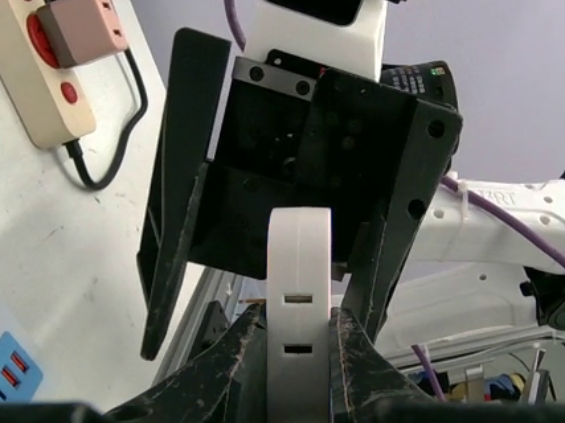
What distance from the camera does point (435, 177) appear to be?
0.21m

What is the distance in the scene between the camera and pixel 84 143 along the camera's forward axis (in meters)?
0.45

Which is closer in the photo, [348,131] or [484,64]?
[348,131]

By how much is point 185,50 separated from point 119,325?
0.28 metres

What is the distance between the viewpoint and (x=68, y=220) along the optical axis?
39.7 centimetres

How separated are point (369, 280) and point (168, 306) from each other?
0.07m

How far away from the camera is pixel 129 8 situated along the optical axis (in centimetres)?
63.9

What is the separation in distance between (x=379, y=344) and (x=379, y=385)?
0.42 meters

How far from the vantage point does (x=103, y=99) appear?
1.667 feet

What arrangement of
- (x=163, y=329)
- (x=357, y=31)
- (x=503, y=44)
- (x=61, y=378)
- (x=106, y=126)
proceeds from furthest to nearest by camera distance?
(x=503, y=44) → (x=106, y=126) → (x=61, y=378) → (x=357, y=31) → (x=163, y=329)

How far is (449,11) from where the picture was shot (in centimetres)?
66.9

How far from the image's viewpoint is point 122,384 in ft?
1.32

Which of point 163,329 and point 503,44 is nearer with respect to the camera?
point 163,329

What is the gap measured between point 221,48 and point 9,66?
0.23 m

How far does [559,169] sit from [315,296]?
72.2cm

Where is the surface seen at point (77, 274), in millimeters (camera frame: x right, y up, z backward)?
(-150, -47, -389)

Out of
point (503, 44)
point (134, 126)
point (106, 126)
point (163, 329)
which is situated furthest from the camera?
point (503, 44)

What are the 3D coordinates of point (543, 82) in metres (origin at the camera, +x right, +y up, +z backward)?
(0.351, 0.174, -0.690)

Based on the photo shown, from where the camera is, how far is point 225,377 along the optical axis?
90 mm

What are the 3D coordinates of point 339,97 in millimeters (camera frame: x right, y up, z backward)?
(24, 47, -217)

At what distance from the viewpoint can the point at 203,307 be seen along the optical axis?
0.59 meters

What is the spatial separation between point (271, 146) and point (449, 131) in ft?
0.25

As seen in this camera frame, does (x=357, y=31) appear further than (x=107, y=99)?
No
